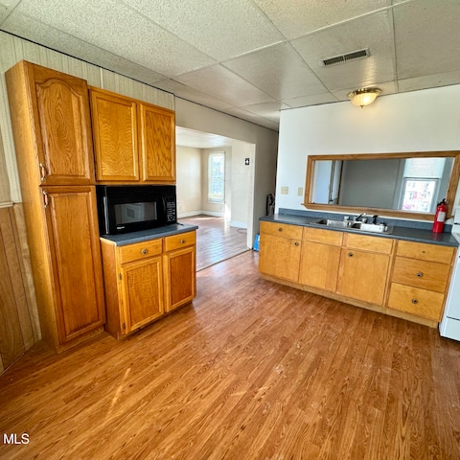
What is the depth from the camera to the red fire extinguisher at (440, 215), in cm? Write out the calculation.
Opposite edges: (443, 198), (437, 233)
True size parallel to the image plane ≈ 36.5 cm
Size in the image = sqrt((443 - 437)^2 + (233 - 198)^2) = 36 px
Focal length ≈ 250 px
Distance = focal length * true size / size in the image = 250 * 36.5 / 36 = 253.5 cm
